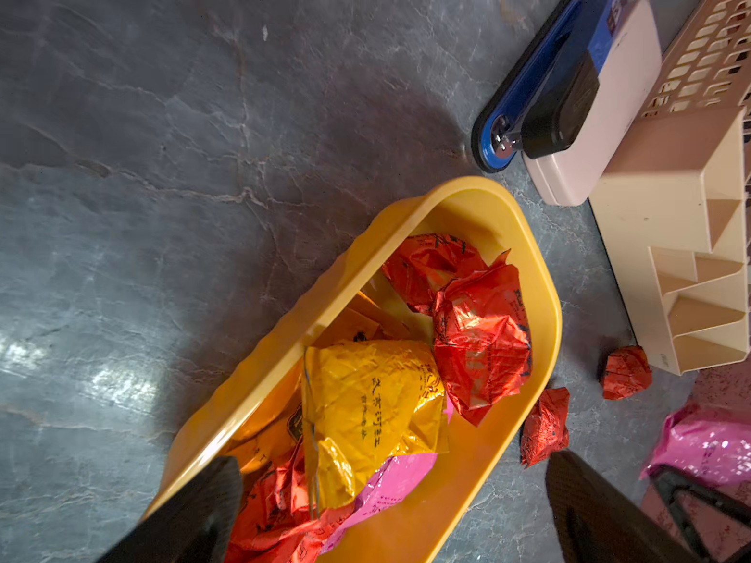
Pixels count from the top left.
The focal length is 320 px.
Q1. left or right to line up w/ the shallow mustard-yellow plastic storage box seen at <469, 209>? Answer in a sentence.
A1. From the hand's current position, the shallow mustard-yellow plastic storage box seen at <469, 209> is to the right.

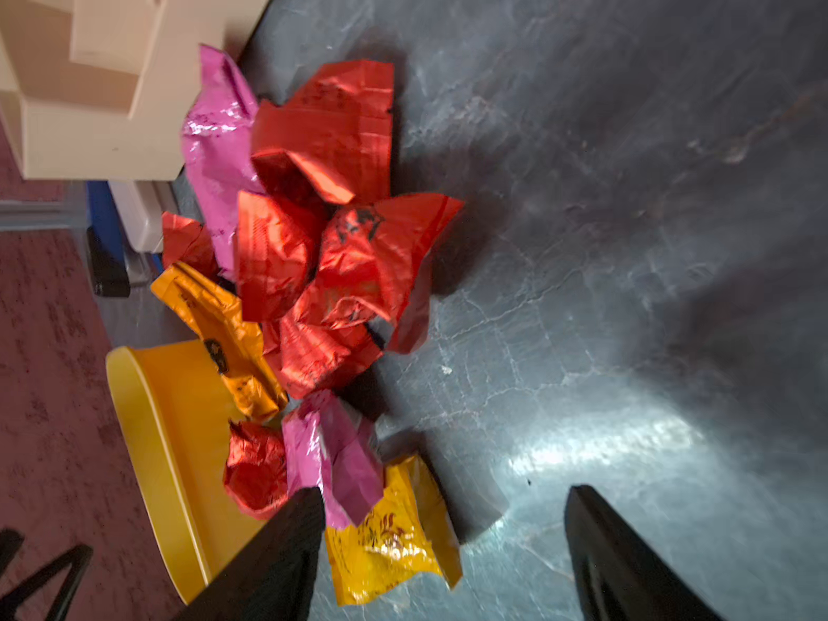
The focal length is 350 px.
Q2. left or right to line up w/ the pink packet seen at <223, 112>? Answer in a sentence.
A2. From the hand's current position, the pink packet seen at <223, 112> is to the left.

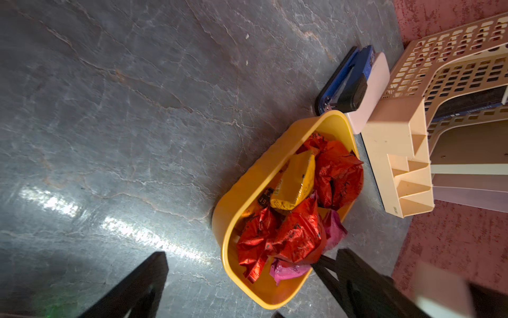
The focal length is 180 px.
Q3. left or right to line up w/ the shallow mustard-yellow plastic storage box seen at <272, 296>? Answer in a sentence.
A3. From the hand's current position, the shallow mustard-yellow plastic storage box seen at <272, 296> is to the right.

